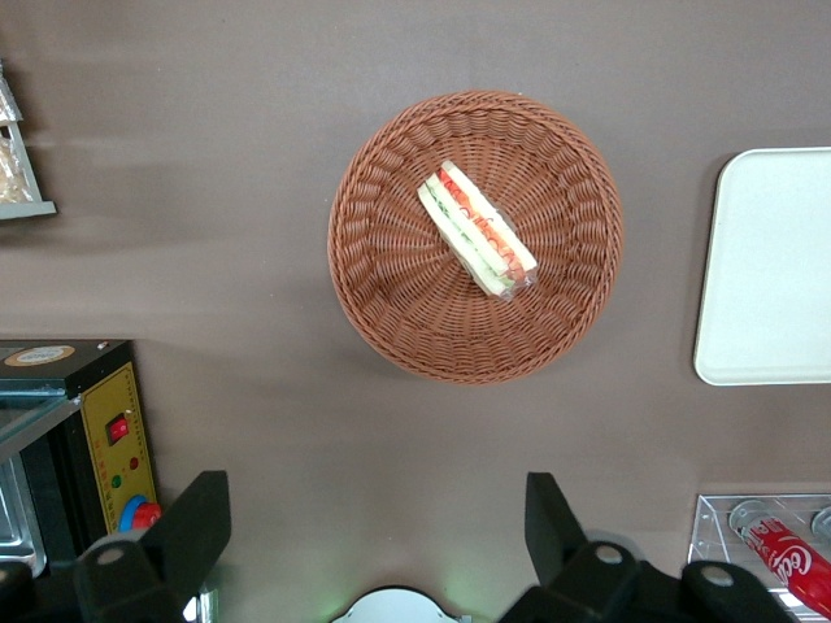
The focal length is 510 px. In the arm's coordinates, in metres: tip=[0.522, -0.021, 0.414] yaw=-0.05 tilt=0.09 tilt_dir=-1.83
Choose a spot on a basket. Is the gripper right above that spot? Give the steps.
Basket: at (405, 291)
Going straight down, the gripper lands at: (412, 272)
Error right in the image: about -0.008 m
Error up in the image: about -0.022 m
Image right, in the arm's axes = (cos(yaw), sin(yaw)) = (cos(-0.05), sin(-0.05)) = (0.999, -0.050)
Image up, in the arm's axes = (-sin(yaw), cos(yaw)) = (0.050, 0.999)
Move = error right * image right + error up * image up = -0.008 * (0.999, -0.050) + (-0.022) * (0.050, 0.999) = (-0.009, -0.022) m
New position = tip + move = (0.522, -0.021) + (-0.009, -0.022) = (0.513, -0.043) m
Distance to move = sqrt((-0.009)^2 + (-0.022)^2) = 0.024 m
Lined up (within 0.02 m)? 0.024 >= 0.02, so no
